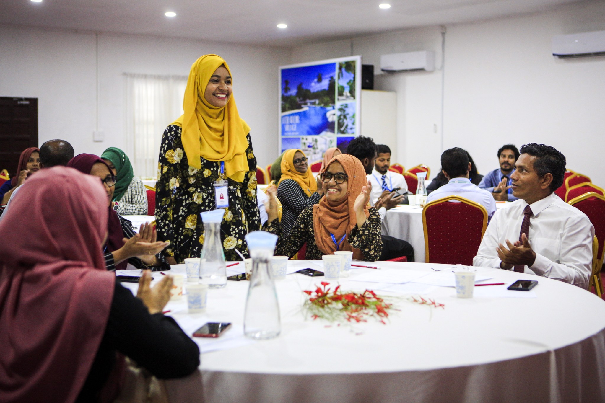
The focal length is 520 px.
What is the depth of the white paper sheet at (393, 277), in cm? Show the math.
Opposite edges: (350, 279), (426, 272)
Actual span across the line of sight ≈ 30.4 cm
Apparent span = sqrt((426 - 350)^2 + (279 - 272)^2) = 76 px
Distance from the camera = focal length * actual span / apparent span = 520 * 30.4 / 76 = 208.0 cm
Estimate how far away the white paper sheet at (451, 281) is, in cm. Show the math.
Opposite edges: (416, 279), (490, 279)
Actual span across the line of sight ≈ 28.6 cm
Apparent span = 490 - 416 = 74 px
Distance from the camera = focal length * actual span / apparent span = 520 * 28.6 / 74 = 201.0 cm
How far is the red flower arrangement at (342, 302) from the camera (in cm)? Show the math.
Opposite edges: (303, 292), (393, 308)
Actual span across the line of sight ≈ 27.9 cm
Apparent span = sqrt((393 - 303)^2 + (308 - 292)^2) = 91 px
Distance from the camera = focal length * actual span / apparent span = 520 * 27.9 / 91 = 159.4 cm
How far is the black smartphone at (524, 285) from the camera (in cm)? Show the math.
Opposite edges: (507, 289), (538, 282)
Actual span across the line of sight ≈ 11.4 cm
Apparent span = sqrt((538 - 507)^2 + (289 - 282)^2) = 32 px
Distance from the camera = focal length * actual span / apparent span = 520 * 11.4 / 32 = 185.2 cm
